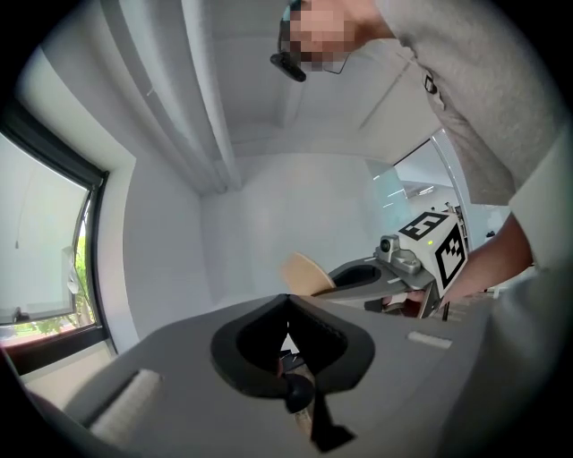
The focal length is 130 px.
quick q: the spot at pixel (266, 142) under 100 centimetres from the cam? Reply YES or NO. NO
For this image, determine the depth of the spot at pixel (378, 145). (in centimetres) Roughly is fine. 176 centimetres
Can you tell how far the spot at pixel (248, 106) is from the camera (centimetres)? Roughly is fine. 128 centimetres
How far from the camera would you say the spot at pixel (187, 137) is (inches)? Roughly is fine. 25 inches
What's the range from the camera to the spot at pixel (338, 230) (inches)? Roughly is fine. 59 inches
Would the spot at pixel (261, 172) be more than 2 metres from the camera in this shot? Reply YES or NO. NO
